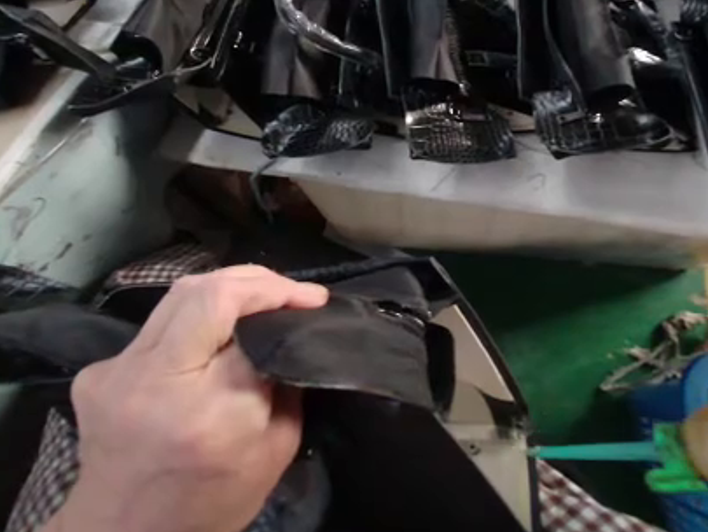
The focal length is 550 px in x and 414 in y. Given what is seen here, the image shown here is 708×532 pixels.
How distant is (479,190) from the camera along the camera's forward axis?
1.624 feet

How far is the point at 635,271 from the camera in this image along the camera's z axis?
1.123 m

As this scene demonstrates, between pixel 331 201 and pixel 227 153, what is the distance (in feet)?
1.012

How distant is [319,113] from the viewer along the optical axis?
0.460 meters

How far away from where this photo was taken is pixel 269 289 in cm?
22.5

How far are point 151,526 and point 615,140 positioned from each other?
15.68 inches

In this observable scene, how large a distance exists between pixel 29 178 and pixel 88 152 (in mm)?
58

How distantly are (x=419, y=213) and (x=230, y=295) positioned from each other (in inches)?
22.84

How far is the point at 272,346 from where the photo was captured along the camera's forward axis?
200mm

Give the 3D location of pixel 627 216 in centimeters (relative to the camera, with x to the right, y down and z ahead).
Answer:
(24.3, -5.6, 48.3)

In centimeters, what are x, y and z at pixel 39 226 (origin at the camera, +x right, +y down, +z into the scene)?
(-24.3, -4.2, 44.3)

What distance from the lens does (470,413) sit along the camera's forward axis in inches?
13.49

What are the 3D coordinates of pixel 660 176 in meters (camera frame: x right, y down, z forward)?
(0.287, -0.106, 0.493)

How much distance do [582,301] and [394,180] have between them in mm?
766

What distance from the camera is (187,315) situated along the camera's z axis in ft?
0.683

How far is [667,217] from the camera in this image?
481mm

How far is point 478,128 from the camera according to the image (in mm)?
444

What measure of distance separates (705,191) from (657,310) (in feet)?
2.248
